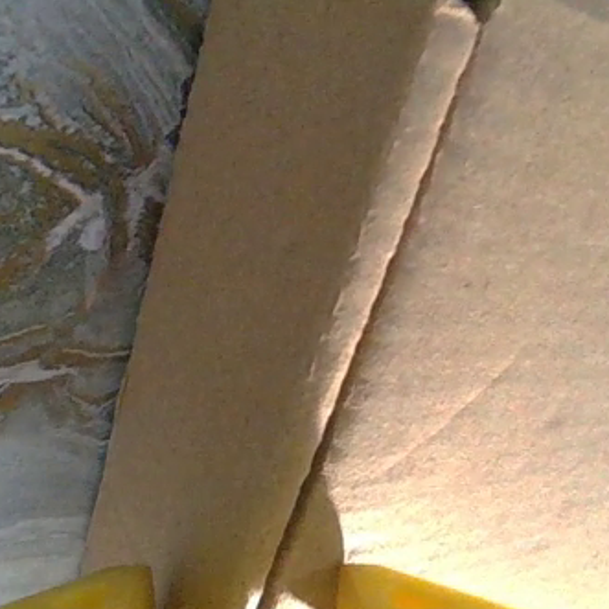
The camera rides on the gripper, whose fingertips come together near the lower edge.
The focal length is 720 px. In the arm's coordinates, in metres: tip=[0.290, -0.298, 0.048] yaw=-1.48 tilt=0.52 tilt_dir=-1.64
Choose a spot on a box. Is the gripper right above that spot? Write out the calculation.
Box: at (473, 330)
Spot straight below the gripper: (241, 603)
Error right in the image ≈ 0.025 m
Error up in the image ≈ 0.037 m
Image right, in the arm's axes = (cos(yaw), sin(yaw)) = (cos(-1.48), sin(-1.48)) = (0.091, -0.996)
Image up, in the arm's axes = (-sin(yaw), cos(yaw)) = (0.996, 0.091)
Move = error right · image right + error up · image up = 0.025 · (0.091, -0.996) + 0.037 · (0.996, 0.091) = (0.039, -0.022) m
New position = tip + move = (0.290, -0.298) + (0.039, -0.022) = (0.329, -0.320) m
Distance to move = √(0.039² + (-0.022)²) = 0.045 m
Lined up (within 0.02 m)? 0.045 ≥ 0.02, so no
